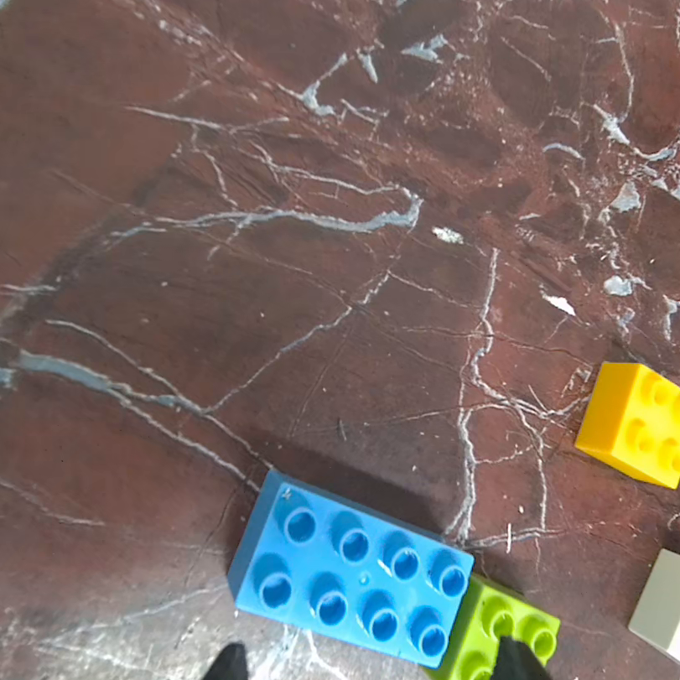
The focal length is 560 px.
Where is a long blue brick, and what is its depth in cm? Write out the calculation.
Location: (348, 583)
Opposite edges: (244, 534), (456, 621)
Apparent size = sqrt((456 - 244)^2 + (621 - 534)^2) = 229 px
Real size ≈ 6.7 cm
Depth = focal length * real size / apparent size = 560 * 6.7 / 229 = 16.4 cm
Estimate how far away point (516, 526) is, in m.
0.195
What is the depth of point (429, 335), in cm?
18.4
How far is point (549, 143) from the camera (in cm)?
20.2
